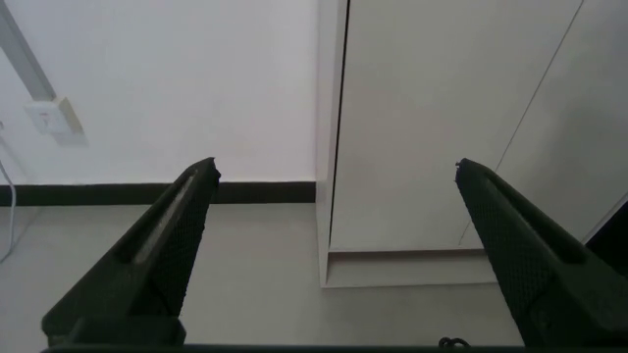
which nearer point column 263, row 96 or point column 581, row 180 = point column 581, row 180
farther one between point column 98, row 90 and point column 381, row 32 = point column 98, row 90
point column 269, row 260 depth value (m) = 0.646
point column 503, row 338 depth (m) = 0.548
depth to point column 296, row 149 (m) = 0.678
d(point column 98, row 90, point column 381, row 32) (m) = 0.532
